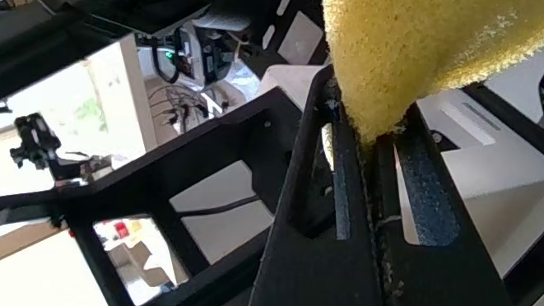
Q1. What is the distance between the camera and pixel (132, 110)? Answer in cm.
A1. 144.1 centimetres

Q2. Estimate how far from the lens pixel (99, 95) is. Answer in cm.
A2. 165.0 centimetres

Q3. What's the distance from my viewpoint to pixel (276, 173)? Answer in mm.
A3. 314 millimetres

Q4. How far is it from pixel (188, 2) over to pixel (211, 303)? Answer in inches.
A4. 15.2 inches

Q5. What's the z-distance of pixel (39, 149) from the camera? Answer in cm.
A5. 241.2 centimetres

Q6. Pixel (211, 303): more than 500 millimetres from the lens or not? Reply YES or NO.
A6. NO

